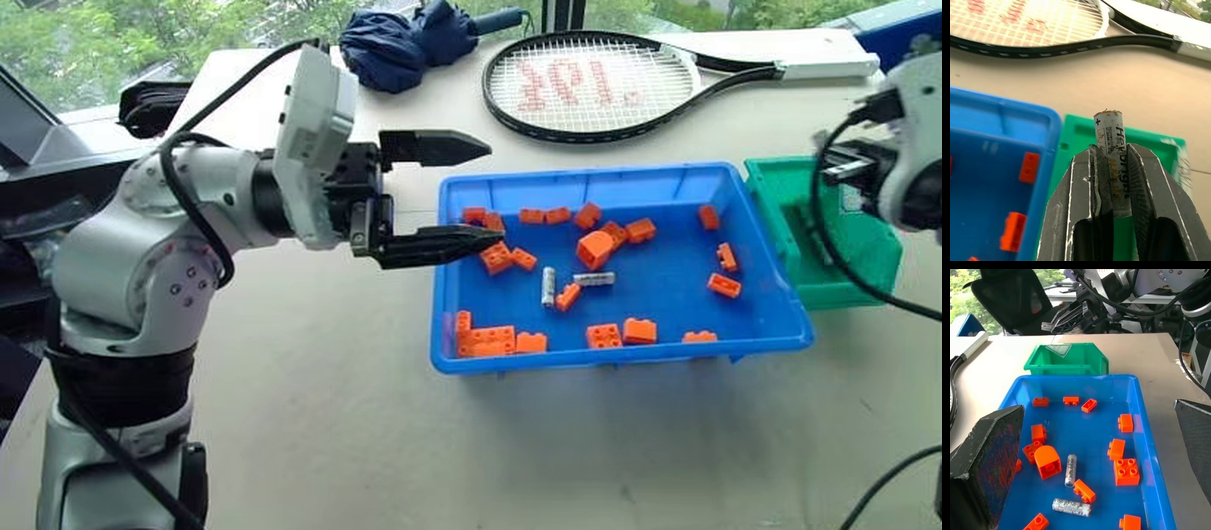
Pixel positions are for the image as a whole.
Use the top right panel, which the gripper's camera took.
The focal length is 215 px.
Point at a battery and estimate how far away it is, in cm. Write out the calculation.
Position in the image: (1110, 158)
Opposite edges: (1107, 109), (1121, 216)
Apparent size = √((1121 - 1107)² + (216 - 109)²) = 108 px
Physical size ≈ 4.6 cm
Distance = focal length × physical size / apparent size = 215 × 4.6 / 108 = 9.2 cm
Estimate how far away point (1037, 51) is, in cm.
30.4
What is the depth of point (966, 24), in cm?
30.3
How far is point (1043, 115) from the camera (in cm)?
18.8
